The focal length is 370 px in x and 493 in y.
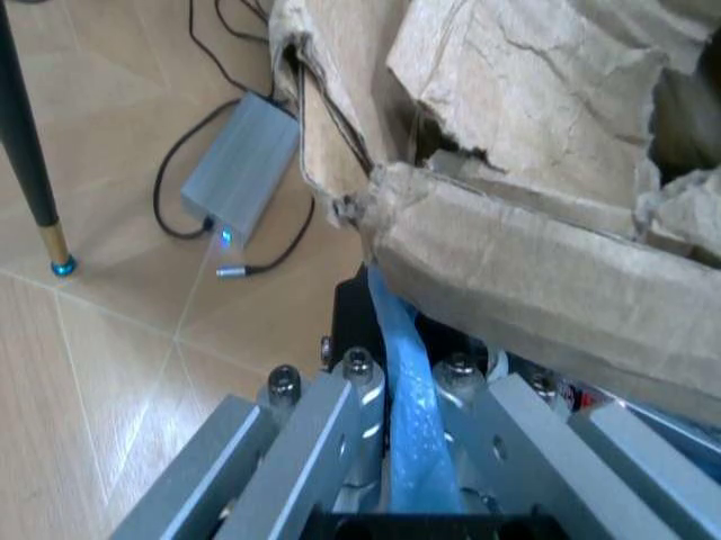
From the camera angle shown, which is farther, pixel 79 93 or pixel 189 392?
pixel 79 93

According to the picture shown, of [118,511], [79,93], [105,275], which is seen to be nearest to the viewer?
[118,511]

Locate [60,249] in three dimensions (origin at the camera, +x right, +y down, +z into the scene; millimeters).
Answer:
(-463, -27, 563)

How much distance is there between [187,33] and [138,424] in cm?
66.9

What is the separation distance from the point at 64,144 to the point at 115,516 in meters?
0.514

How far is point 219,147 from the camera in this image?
2.376 ft

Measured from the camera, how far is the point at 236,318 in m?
0.654

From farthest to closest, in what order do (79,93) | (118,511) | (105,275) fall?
(79,93)
(105,275)
(118,511)

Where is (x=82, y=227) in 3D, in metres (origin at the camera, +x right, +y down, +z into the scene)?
(-0.483, -0.058, 0.636)

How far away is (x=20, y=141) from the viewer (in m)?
0.423

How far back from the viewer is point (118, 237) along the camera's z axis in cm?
64.6

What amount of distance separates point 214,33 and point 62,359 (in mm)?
629

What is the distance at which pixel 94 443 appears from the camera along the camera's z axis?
0.532 m

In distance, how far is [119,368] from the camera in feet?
1.889

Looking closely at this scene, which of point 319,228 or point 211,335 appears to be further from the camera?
point 319,228

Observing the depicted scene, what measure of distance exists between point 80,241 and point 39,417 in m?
0.224

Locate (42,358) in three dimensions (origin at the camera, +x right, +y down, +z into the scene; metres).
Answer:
(-0.479, 0.098, 0.550)

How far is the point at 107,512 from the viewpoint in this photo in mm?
509

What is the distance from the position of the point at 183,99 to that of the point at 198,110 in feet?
0.125

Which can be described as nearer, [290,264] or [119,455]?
[119,455]

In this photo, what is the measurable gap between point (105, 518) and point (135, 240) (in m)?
0.338

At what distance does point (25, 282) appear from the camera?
0.579 metres

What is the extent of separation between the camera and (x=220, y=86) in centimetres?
82.4
